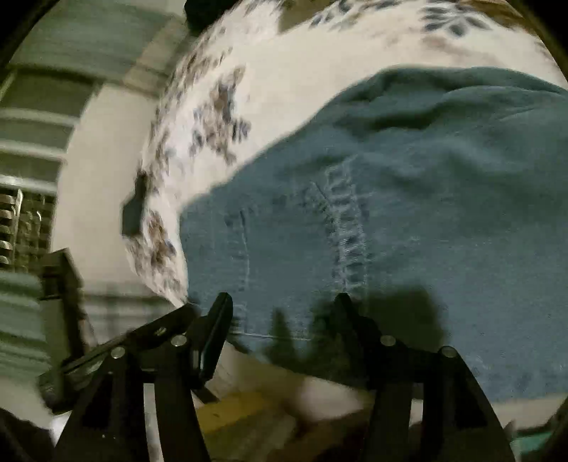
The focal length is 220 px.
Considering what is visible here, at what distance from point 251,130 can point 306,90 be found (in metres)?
0.088

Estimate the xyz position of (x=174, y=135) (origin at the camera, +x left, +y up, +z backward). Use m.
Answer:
(0.278, 0.271, -0.464)

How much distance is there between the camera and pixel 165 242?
432mm

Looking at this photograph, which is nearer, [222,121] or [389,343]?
[389,343]

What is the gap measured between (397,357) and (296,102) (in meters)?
0.230

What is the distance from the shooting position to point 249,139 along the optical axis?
9.75 inches

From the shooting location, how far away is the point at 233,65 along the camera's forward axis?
0.303 meters

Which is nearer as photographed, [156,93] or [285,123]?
[285,123]

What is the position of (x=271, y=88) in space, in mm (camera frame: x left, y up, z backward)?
(15, 192, -225)

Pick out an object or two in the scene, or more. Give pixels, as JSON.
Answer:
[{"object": "pants", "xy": [408, 213]}]

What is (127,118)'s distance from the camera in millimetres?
973

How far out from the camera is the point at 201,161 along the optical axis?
0.334 m

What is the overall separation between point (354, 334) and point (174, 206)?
0.432 metres

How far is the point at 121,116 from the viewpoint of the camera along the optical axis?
942 millimetres

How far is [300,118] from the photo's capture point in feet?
0.618

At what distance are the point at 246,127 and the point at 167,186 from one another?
1.017 ft

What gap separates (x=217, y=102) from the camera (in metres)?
0.323

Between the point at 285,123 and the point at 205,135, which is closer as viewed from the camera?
the point at 285,123
